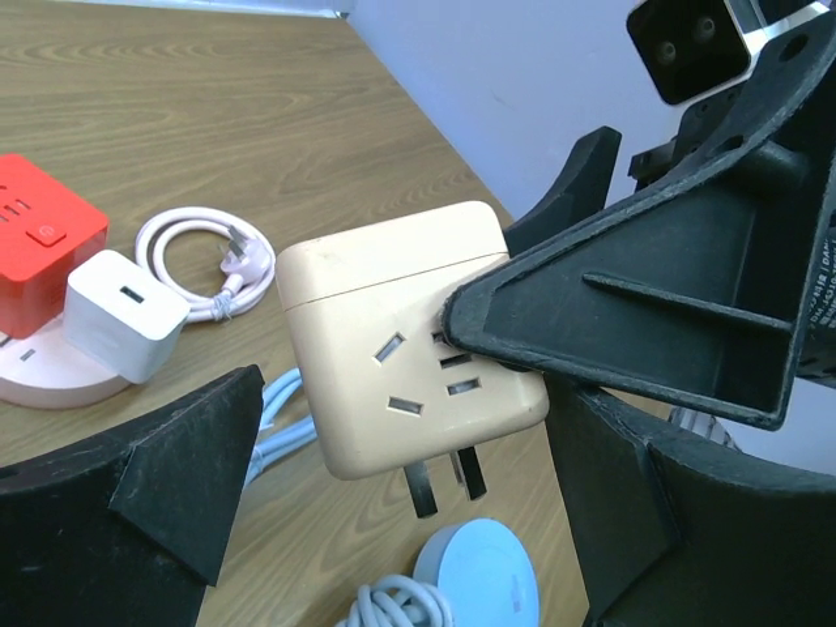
[request] From the camera, which is not to the left of the other, the white charger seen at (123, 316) or the beige square plug?
[reply] the beige square plug
[request] To push the red cube socket closer to the beige square plug, which way in the camera image should the gripper shove it, left or right?
[reply] right
[request] If this photo were flipped top-to-bottom, on which side would the white charger appear, right or left?
[reply] left
[request] Someone says the white charger is farther from the camera than the beige square plug. Are they right?
[reply] yes
[request] Hit the red cube socket from its left side, as seen in the image: would it move toward the picture's middle?
[reply] yes
